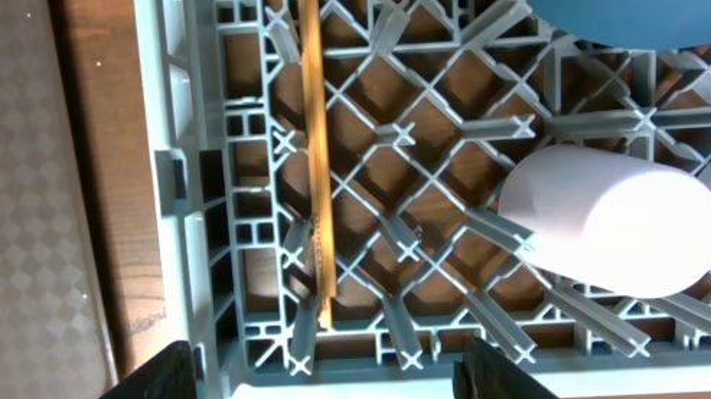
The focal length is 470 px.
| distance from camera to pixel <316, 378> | 29.7 cm |
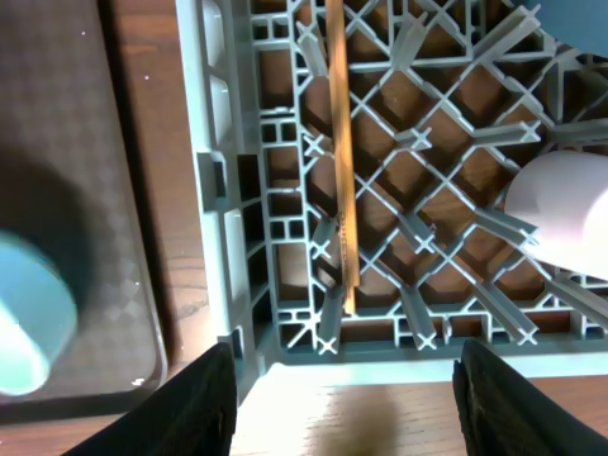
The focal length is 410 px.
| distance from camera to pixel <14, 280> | 27.5 cm |
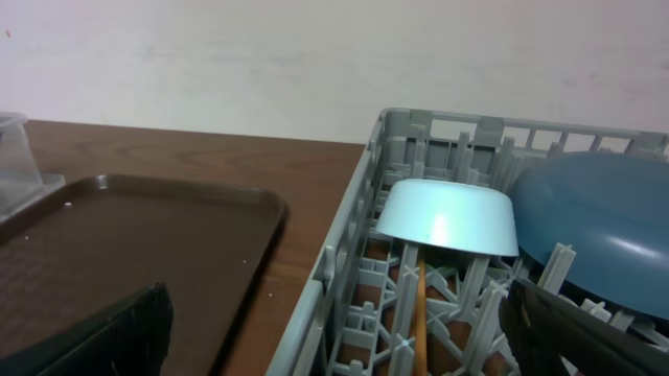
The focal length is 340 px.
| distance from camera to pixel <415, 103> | 55.7 cm |
